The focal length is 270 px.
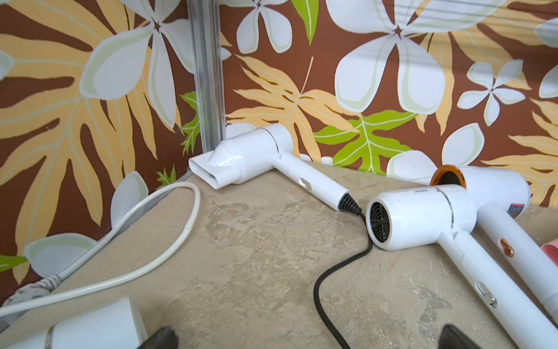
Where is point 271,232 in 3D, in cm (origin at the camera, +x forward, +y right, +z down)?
(33.3, -0.7, 6.9)

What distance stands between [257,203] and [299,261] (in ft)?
0.39

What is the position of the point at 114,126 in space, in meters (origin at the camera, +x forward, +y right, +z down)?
(0.371, -0.207, -0.055)

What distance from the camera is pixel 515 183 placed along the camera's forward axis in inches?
12.86

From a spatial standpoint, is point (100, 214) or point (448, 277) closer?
point (448, 277)

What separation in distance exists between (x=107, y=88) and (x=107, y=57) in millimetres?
33

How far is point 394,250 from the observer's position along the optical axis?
0.956ft

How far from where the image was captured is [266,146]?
42.1 centimetres

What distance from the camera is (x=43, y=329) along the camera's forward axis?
22.9 cm

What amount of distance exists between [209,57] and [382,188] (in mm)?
373

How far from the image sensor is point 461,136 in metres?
0.45

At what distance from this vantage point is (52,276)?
316mm

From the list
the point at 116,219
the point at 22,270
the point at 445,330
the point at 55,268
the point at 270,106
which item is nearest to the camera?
the point at 445,330

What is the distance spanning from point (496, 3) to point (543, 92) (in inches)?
5.97

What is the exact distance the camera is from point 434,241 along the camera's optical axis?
0.29 metres

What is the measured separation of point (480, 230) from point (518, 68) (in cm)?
25.1

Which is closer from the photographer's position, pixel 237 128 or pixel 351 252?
pixel 351 252

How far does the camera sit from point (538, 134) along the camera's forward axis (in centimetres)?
40.5

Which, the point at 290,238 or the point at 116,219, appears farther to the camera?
the point at 116,219

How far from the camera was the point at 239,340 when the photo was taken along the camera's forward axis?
219mm

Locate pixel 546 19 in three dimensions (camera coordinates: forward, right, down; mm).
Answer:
(350, 383, -207)

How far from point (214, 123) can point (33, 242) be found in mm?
326

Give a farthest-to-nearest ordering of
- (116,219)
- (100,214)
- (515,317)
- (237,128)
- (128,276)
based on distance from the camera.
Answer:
(237,128), (116,219), (100,214), (128,276), (515,317)
